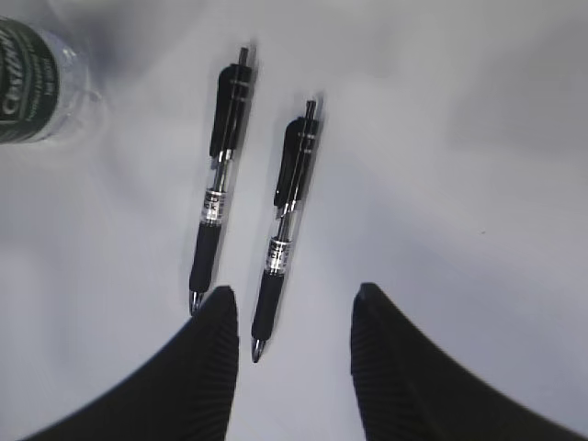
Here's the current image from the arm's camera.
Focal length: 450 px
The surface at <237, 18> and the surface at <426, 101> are 10.5 cm apart.
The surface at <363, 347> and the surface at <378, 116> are 15.2 cm apart.
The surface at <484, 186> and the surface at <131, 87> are 19.3 cm apart.
